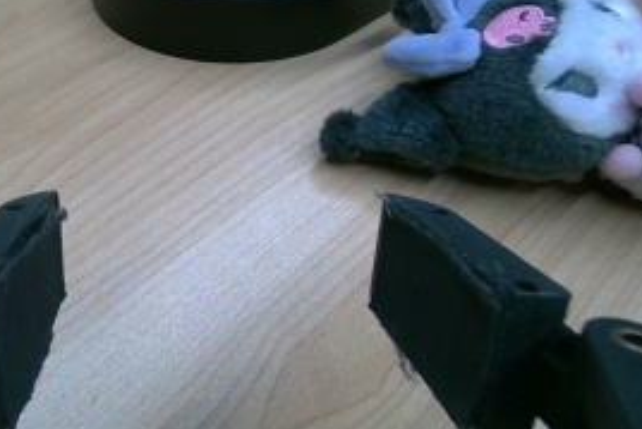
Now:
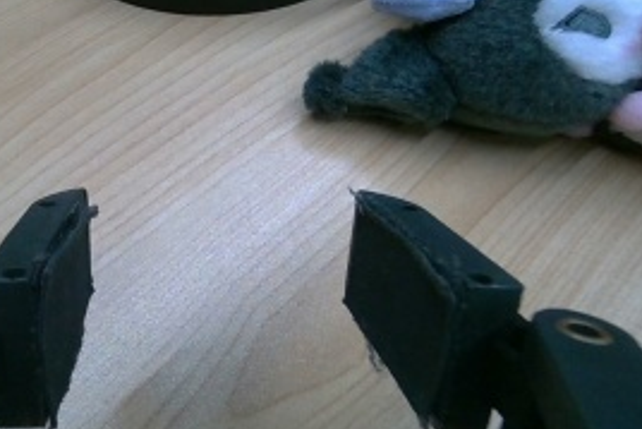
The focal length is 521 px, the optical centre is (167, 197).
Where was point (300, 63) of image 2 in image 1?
[314, 110]
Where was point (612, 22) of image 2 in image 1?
[598, 84]
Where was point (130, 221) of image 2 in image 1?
[162, 256]
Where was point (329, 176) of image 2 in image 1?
[345, 215]
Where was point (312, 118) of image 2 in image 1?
[327, 162]
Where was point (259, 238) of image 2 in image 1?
[282, 273]
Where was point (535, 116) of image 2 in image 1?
[532, 164]
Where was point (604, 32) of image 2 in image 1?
[592, 92]
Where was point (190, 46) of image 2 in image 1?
[211, 92]
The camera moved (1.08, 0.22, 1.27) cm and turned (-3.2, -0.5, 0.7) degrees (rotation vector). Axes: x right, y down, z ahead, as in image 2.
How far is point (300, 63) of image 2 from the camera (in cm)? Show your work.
In image 1: (314, 110)
Lens distortion: small
With the camera's turn undone = (314, 110) rotated by (3.2, 0.5, -0.7) degrees = (319, 78)
Parallax in x = 319 - 300 = 19 px
Pixels from centre = 319 - 167 = 152 px
Depth = (focal length * move right - pixels from centre * move ahead) / parallax = (521 * 1.08 - 152 * 1.27) / 19 = (562.68 - 193.04) / 19 = 369.64 / 19 = 19.5 cm
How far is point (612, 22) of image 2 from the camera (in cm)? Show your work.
In image 1: (598, 84)
Lens distortion: small
With the camera's turn undone = (598, 84) rotated by (3.2, 0.5, -0.7) degrees = (610, 47)
Parallax in y = 47 - 22 = 25 px
Pixels from centre = 47 - 197 = -150 px
Depth = (focal length * move down - pixels from centre * move ahead) / parallax = (521 * 0.22 - (-150) * 1.27) / 25 = (114.62 - (-190.5)) / 25 = 305.12 / 25 = 12.2 cm
